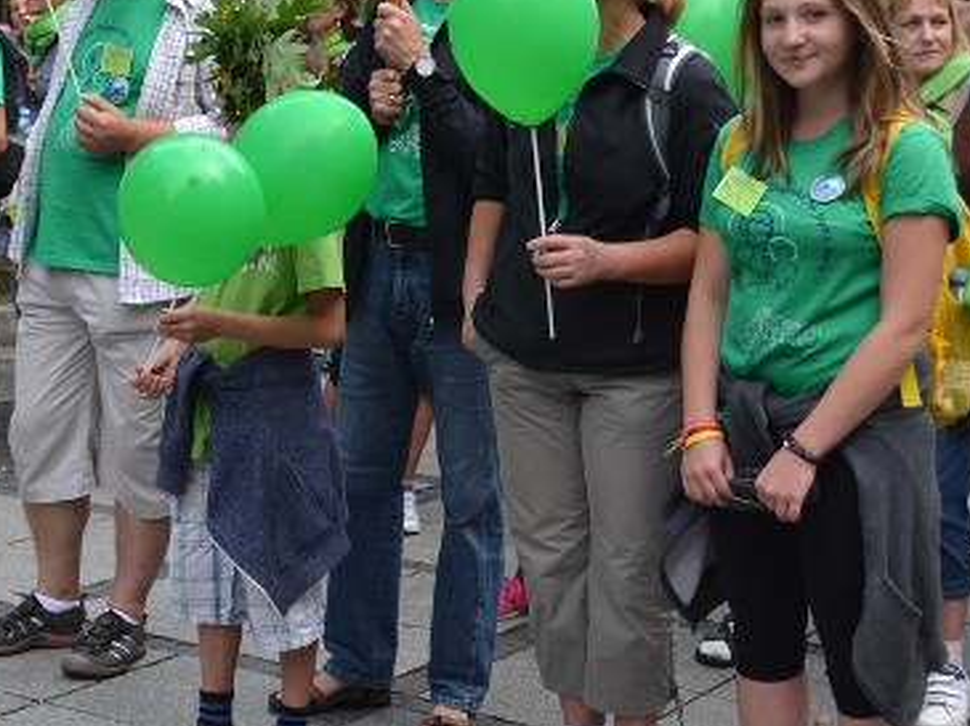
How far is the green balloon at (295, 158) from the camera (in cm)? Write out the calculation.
Opposite edges: (302, 90), (302, 244)
Real size ≈ 31.3 cm
Size in the image = 244 - 90 = 154 px
Focal length ≈ 2120 px
Depth = focal length × real size / size in the image = 2120 × 31.3 / 154 = 430.9 cm
